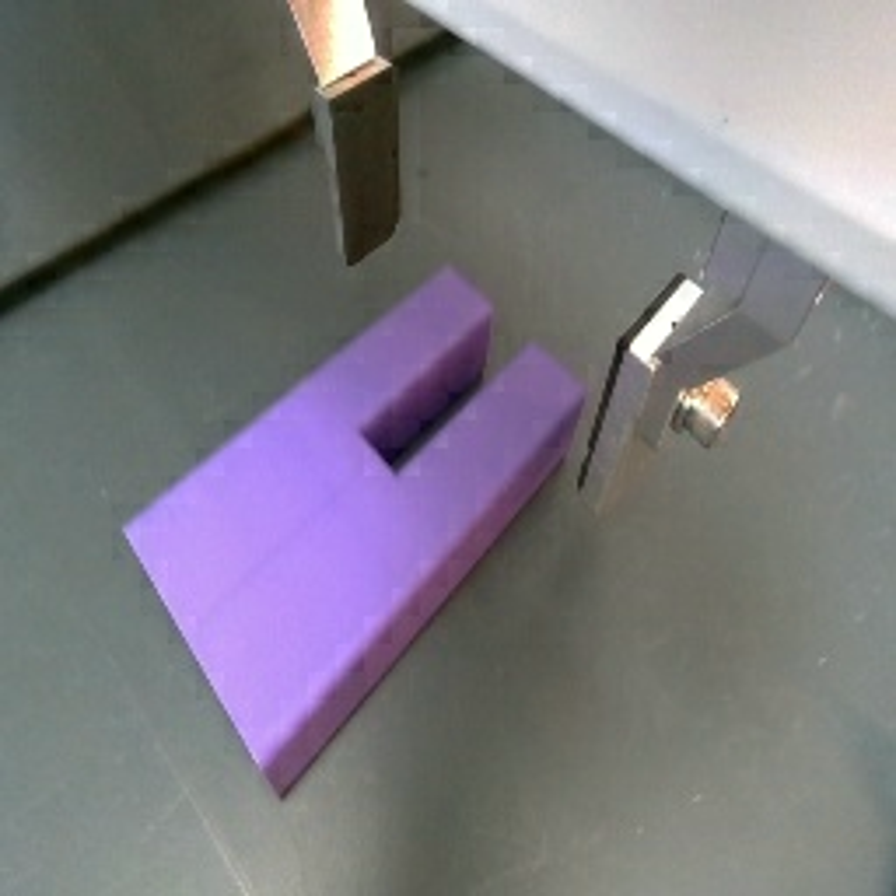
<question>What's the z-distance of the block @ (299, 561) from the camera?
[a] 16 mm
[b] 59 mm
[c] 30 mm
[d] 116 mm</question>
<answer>[d]</answer>
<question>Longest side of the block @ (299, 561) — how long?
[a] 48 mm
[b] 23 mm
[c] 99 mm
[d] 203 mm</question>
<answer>[c]</answer>
